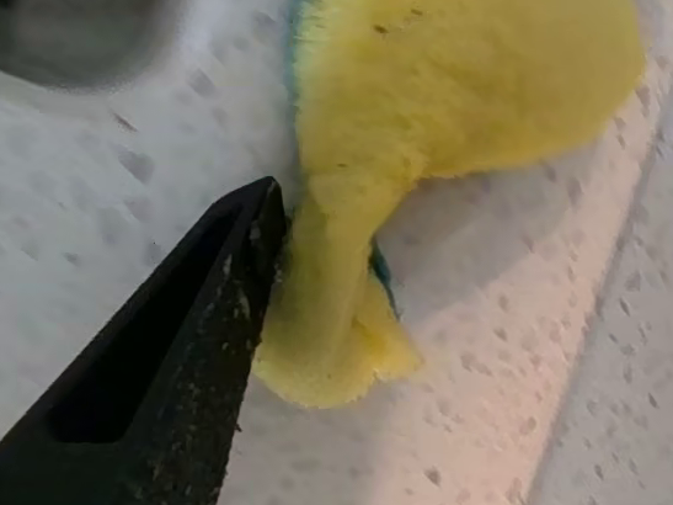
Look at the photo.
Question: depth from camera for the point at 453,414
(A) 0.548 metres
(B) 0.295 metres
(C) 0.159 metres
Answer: C

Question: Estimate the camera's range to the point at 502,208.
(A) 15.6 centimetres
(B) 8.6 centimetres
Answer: A

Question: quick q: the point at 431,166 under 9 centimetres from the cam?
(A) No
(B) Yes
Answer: A

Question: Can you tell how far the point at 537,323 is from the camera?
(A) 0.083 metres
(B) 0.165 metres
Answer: B

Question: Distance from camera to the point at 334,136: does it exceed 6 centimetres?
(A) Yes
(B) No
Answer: A

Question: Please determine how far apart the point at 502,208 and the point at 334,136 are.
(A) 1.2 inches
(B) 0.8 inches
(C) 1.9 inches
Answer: C

